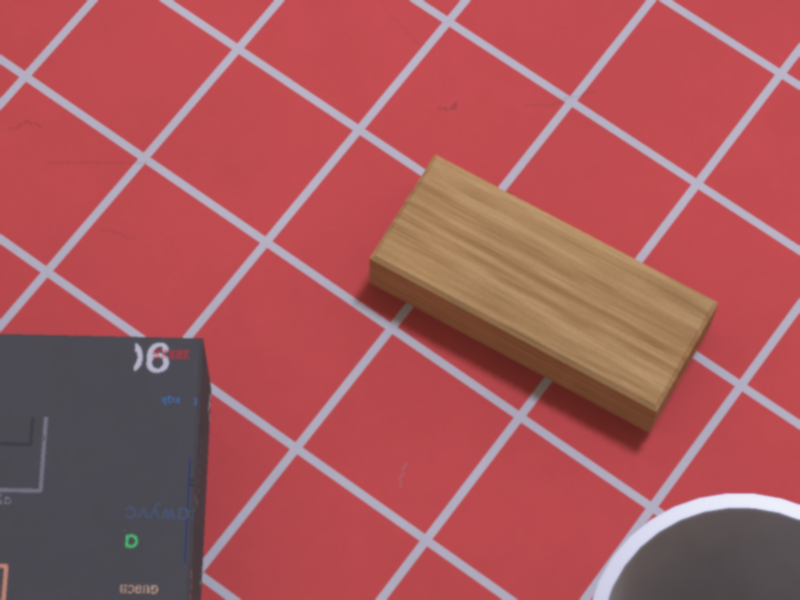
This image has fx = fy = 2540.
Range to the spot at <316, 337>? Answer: Around 65.7 centimeters
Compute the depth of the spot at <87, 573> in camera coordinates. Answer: Around 59.3 centimeters
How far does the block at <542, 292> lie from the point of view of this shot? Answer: Around 64.2 centimeters
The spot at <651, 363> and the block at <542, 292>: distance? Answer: Around 3.3 centimeters
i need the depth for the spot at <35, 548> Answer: Around 59.5 centimeters
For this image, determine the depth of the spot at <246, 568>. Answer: Around 63.3 centimeters
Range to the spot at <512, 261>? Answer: Around 64.5 centimeters
